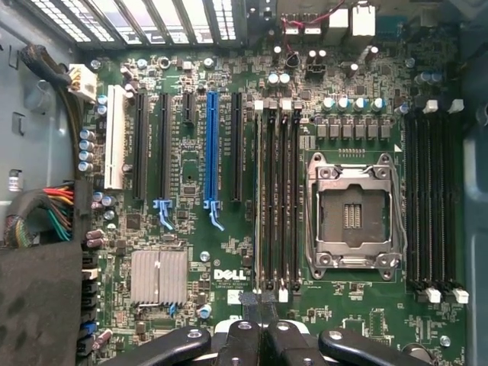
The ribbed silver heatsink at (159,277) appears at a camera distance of 9.6 inches.
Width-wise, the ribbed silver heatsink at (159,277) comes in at 1.8 inches.
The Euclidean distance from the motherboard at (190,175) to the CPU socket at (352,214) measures 5.5 inches.
